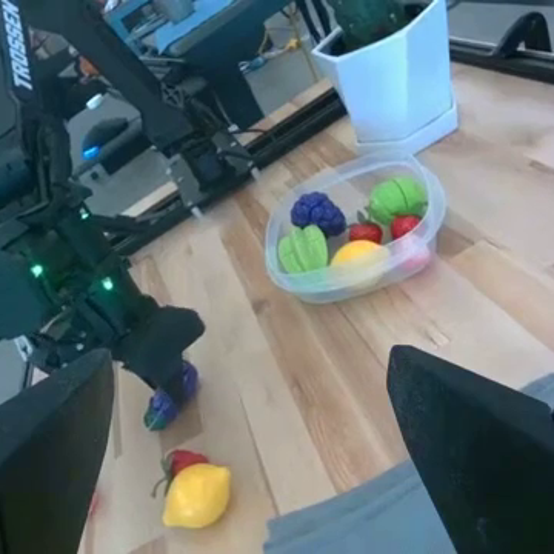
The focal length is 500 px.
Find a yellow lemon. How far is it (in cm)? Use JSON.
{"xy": [197, 497], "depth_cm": 36.1}
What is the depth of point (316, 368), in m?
0.44
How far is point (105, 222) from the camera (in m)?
0.76
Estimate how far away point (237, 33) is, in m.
1.06
